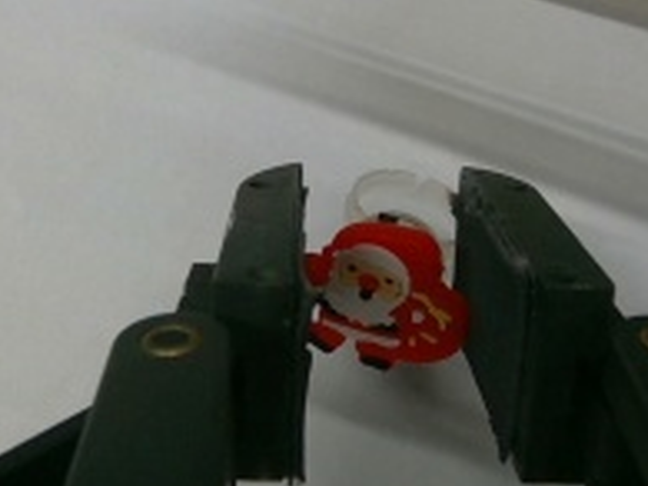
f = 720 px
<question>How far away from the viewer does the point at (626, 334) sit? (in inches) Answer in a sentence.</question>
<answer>In camera coordinates, the point at (626, 334) has a depth of 2.8in.</answer>
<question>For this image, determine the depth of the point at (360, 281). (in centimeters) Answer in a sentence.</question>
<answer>In this image, the depth of the point at (360, 281) is roughly 9.1cm.</answer>
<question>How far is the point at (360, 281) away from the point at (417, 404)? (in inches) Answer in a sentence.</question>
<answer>The straight-line distance between the point at (360, 281) and the point at (417, 404) is 1.5in.</answer>
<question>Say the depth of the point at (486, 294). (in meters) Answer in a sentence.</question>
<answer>The point at (486, 294) is at a depth of 0.085m.</answer>
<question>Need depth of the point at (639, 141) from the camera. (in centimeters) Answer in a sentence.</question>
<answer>The range from the camera to the point at (639, 141) is 13.3cm.</answer>
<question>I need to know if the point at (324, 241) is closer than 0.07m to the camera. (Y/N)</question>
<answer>N.</answer>
